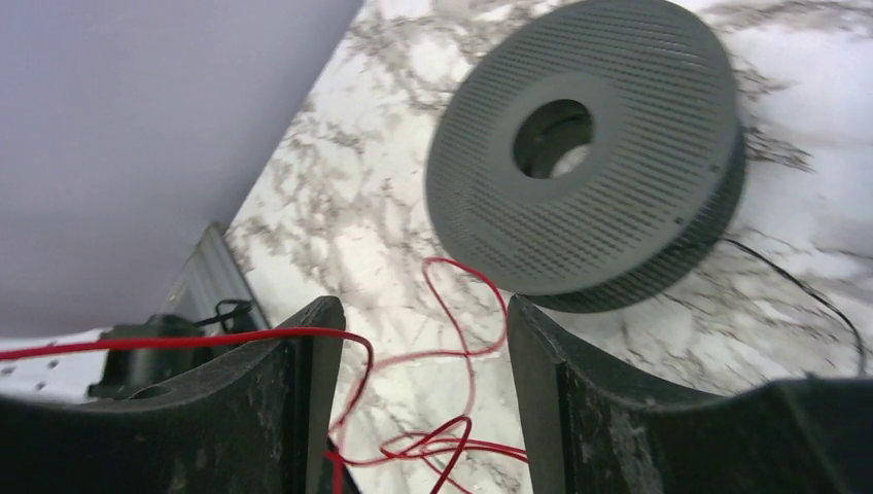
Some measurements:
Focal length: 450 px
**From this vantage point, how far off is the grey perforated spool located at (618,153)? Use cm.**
24.9

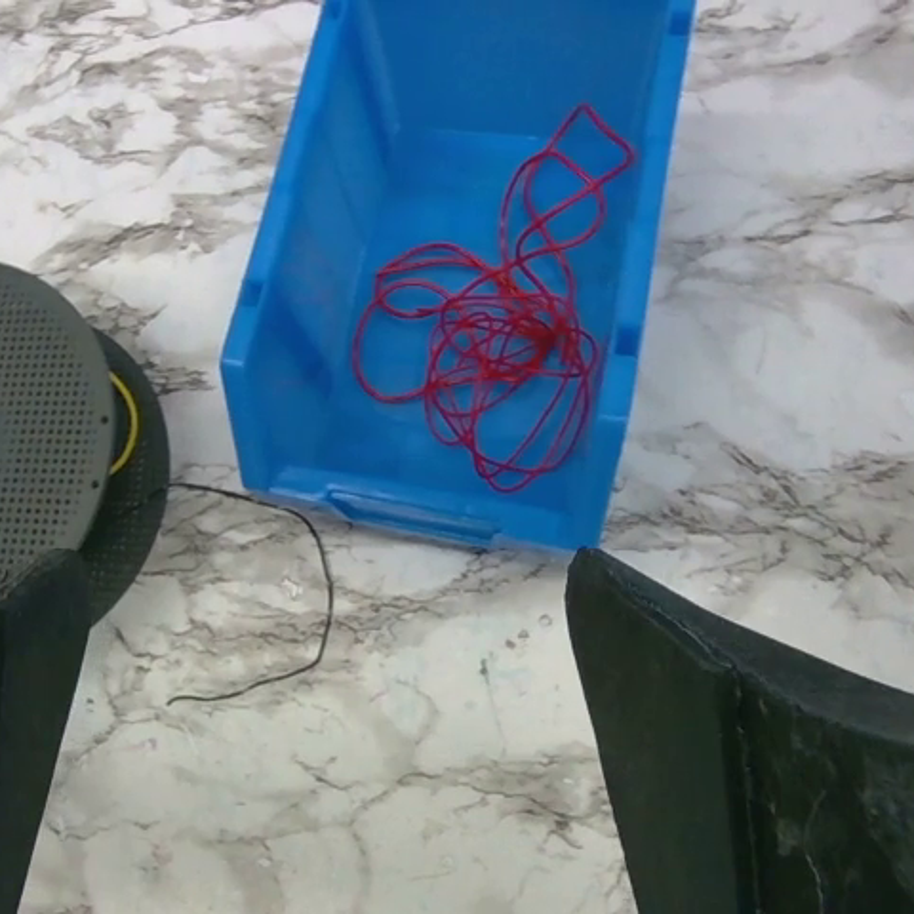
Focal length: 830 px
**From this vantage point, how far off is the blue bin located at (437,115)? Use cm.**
44.2

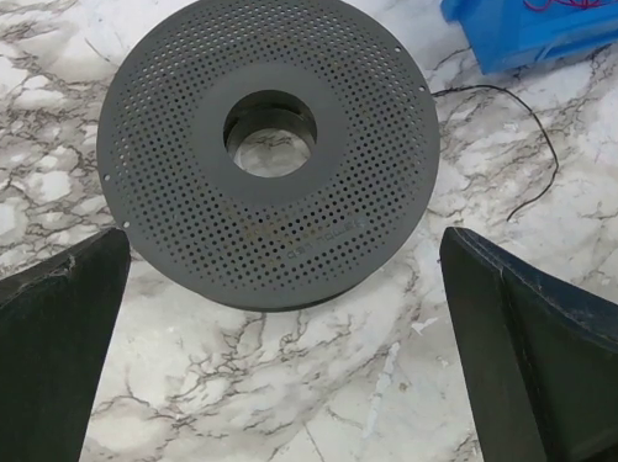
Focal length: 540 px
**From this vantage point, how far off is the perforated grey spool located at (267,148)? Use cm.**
37.9

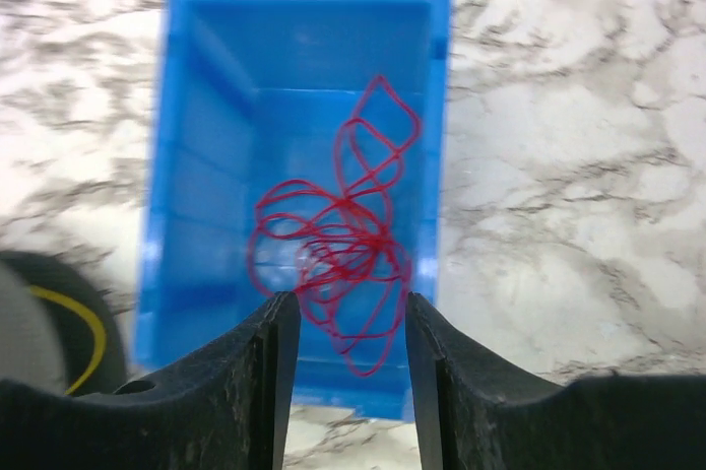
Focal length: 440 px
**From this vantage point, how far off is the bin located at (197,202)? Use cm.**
26.0

